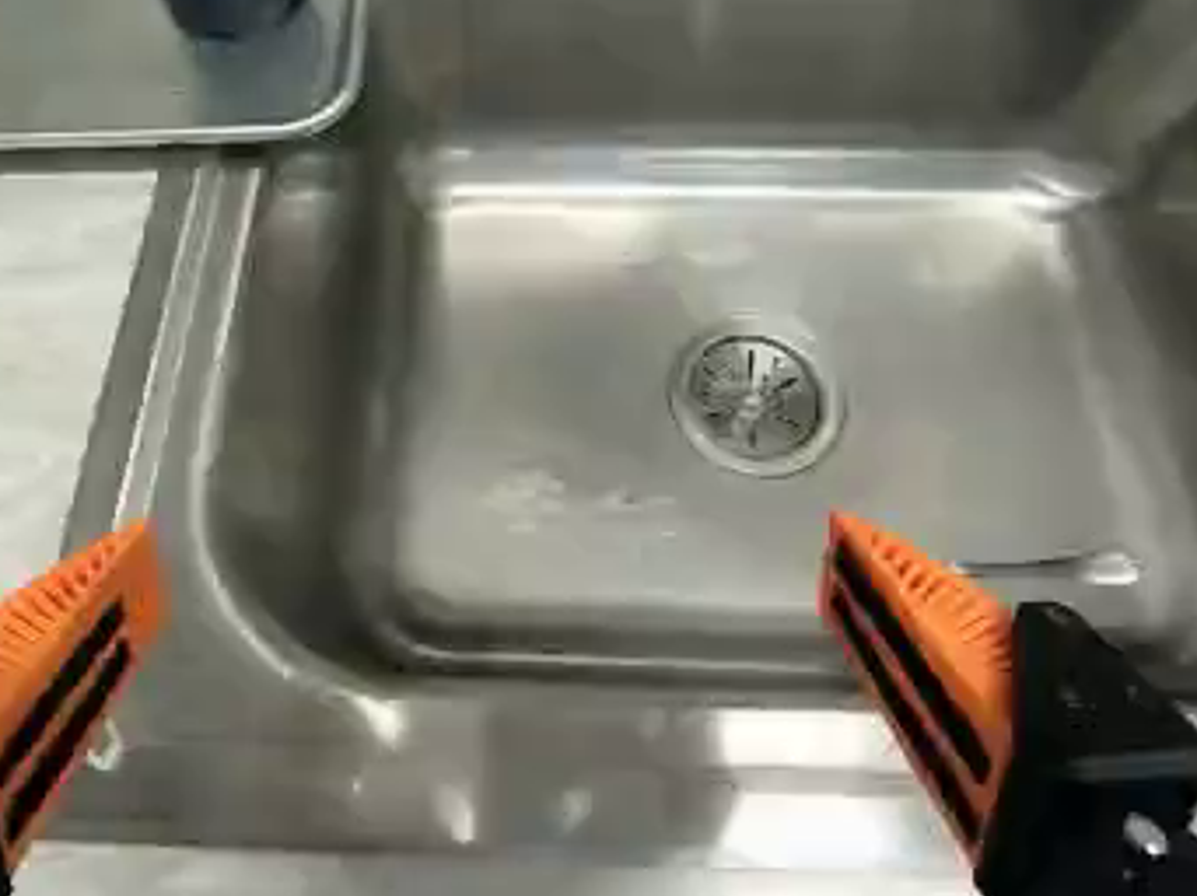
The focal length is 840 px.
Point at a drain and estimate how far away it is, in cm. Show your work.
Pixel: (750, 404)
Endpoints: (670, 402), (838, 402)
Span in pixels = 838 − 670 = 168 px
Real span ≈ 10.5 cm
Distance = focal length × real span ÷ span in pixels = 840 × 10.5 ÷ 168 = 52.5 cm
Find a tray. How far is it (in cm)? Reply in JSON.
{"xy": [12, 29], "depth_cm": 39.5}
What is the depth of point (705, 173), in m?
0.591
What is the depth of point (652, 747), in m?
0.263
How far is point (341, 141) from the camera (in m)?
0.422
